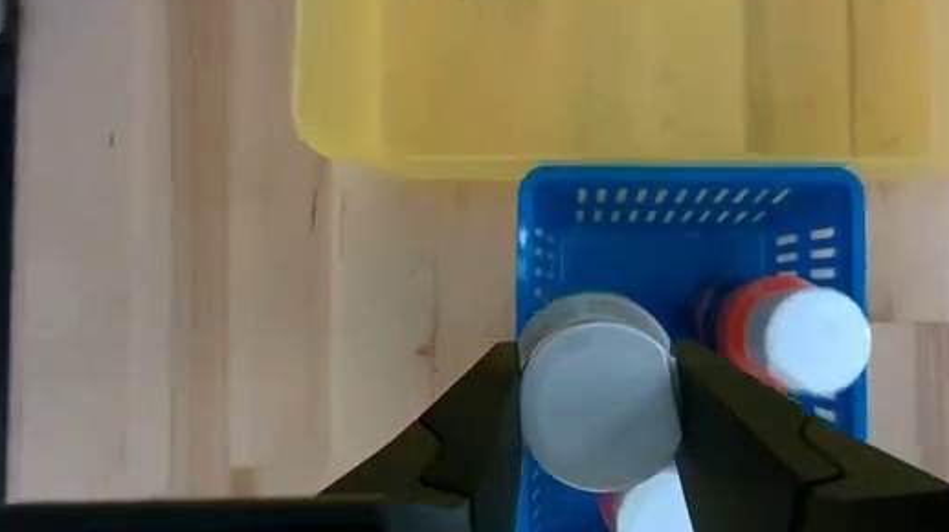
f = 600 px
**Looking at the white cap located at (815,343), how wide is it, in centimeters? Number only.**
2.7

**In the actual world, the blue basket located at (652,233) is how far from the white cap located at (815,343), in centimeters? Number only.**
10.9

